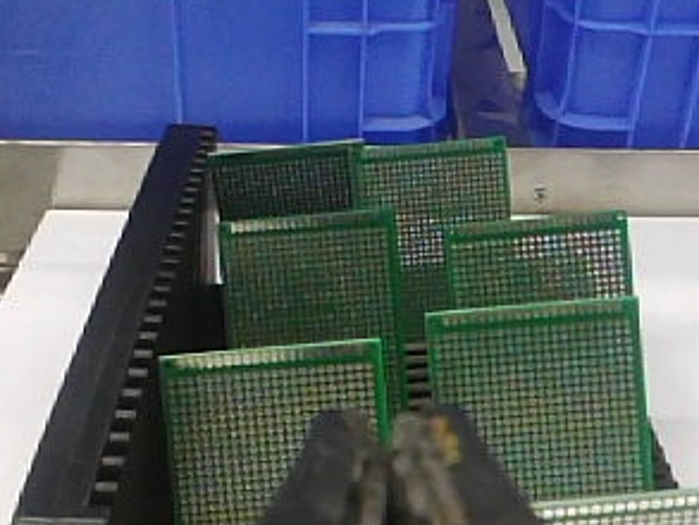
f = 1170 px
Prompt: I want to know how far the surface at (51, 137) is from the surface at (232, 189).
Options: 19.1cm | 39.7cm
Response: 19.1cm

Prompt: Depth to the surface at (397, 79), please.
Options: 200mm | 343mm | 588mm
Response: 588mm

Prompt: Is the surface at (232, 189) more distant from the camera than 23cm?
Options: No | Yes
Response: Yes

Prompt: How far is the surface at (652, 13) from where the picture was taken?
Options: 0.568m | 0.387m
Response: 0.568m

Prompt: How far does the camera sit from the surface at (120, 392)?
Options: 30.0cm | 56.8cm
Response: 30.0cm

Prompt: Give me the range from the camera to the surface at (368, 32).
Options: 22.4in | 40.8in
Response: 22.4in

